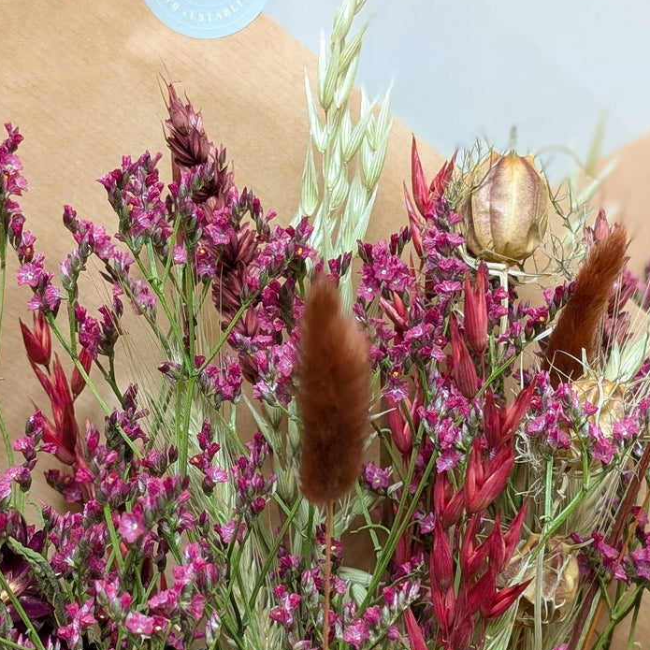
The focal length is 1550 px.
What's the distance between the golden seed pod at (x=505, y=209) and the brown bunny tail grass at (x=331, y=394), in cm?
Looks like 12.0 centimeters.
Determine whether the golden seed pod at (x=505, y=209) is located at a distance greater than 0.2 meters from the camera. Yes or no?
yes
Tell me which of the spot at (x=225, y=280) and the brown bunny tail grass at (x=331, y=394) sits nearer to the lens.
Pretty sure it's the brown bunny tail grass at (x=331, y=394).
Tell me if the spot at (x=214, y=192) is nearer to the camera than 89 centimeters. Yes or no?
yes
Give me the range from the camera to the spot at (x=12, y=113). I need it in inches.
The spot at (x=12, y=113) sits about 16.3 inches away.
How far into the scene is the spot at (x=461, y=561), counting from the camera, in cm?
Maybe 32.7 centimeters.
